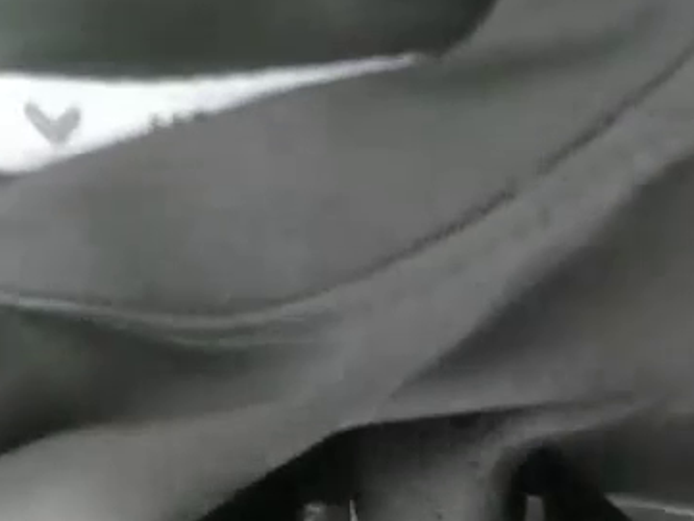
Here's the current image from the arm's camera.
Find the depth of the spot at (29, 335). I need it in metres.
0.116

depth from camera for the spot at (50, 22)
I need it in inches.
3.5

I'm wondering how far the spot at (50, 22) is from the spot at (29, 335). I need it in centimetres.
4.5

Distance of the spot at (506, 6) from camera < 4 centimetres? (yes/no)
no

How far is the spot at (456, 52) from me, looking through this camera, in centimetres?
9.0

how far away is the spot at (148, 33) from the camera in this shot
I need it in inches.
3.5

